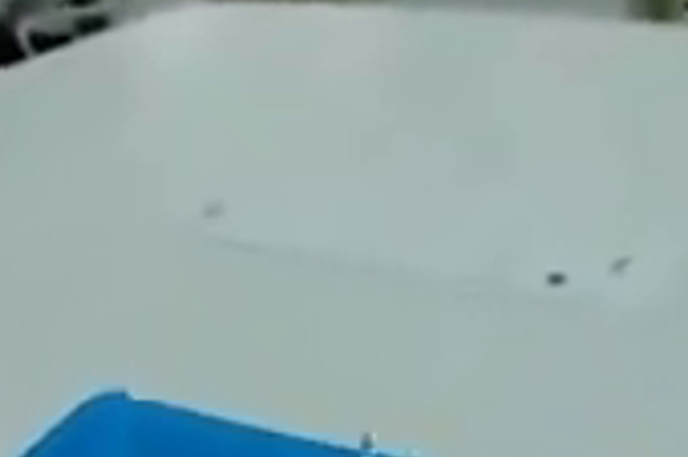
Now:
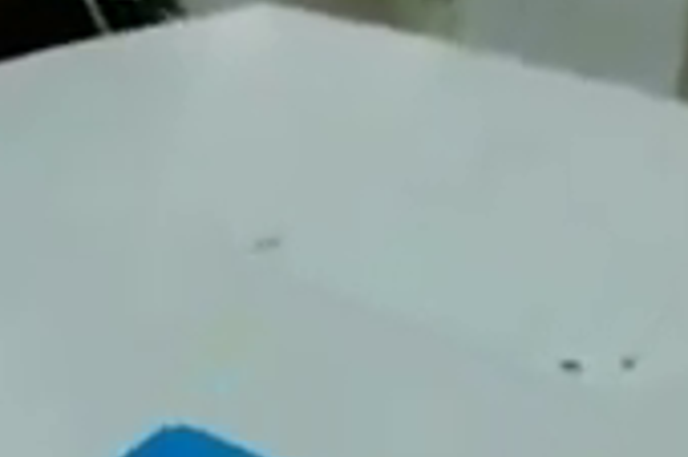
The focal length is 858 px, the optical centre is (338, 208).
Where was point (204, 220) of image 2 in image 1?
[144, 204]
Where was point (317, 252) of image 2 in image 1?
[266, 214]
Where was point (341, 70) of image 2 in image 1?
[275, 47]
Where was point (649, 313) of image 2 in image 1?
[630, 214]
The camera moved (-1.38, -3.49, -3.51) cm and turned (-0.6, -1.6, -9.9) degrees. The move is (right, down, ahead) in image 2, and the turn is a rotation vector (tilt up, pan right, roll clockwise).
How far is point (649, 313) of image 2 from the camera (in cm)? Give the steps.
Same point in image 1: (630, 214)
Lens distortion: too large to triangulate
Depth ≈ 47.7 cm
